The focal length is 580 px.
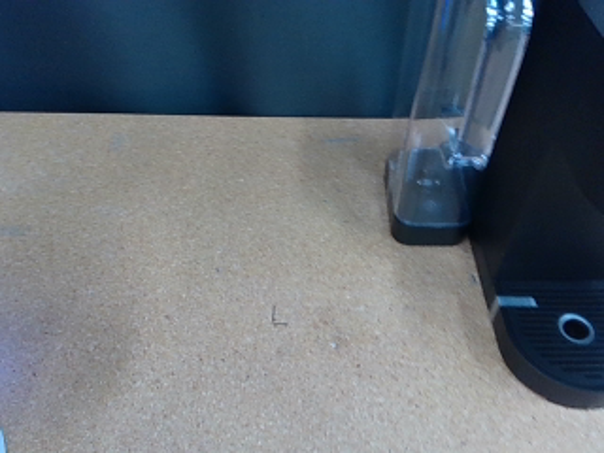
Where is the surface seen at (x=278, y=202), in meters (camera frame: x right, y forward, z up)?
(-0.036, 0.622, 0.025)

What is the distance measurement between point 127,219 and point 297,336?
0.744ft

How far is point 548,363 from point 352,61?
0.402 m

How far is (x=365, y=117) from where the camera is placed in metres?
0.735

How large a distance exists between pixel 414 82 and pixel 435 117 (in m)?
0.037

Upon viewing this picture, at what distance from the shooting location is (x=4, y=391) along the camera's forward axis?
47.0 cm

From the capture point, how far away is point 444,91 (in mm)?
438

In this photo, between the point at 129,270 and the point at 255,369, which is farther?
the point at 129,270

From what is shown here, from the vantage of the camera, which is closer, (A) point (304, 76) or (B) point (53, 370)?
(B) point (53, 370)

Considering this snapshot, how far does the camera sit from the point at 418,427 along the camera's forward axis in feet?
1.492

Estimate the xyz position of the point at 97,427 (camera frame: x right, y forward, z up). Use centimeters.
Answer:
(-16.6, 45.2, -15.6)

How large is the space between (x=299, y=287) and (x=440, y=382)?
15.2 cm

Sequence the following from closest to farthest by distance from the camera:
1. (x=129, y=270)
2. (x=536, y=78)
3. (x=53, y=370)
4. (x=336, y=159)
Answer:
(x=536, y=78) → (x=53, y=370) → (x=129, y=270) → (x=336, y=159)

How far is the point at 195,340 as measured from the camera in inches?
19.85

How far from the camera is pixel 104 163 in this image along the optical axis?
661 mm

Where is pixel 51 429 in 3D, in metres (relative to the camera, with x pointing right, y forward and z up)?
(-0.200, 0.450, -0.157)

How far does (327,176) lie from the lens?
651 millimetres

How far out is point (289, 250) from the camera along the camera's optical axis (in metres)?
0.576

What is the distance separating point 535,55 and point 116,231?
0.419 metres

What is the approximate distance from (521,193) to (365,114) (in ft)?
1.040

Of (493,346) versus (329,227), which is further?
(329,227)

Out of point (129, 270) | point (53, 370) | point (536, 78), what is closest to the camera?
point (536, 78)

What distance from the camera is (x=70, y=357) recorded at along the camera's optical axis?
1.615ft
